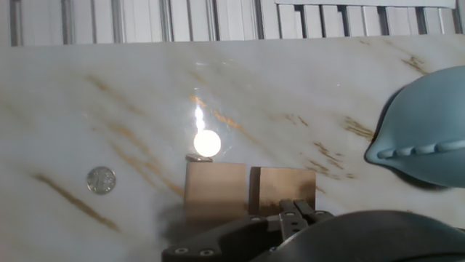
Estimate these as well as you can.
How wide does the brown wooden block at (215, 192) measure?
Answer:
approximately 4.8 cm
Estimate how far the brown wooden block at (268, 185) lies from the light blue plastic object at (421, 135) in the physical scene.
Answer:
approximately 13.6 cm
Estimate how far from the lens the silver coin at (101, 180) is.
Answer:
approximately 29.7 cm
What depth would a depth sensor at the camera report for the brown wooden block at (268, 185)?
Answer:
approximately 26.9 cm
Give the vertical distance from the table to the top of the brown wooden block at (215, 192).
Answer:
approximately 4.9 cm
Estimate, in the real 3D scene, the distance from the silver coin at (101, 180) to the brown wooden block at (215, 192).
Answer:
approximately 11.1 cm
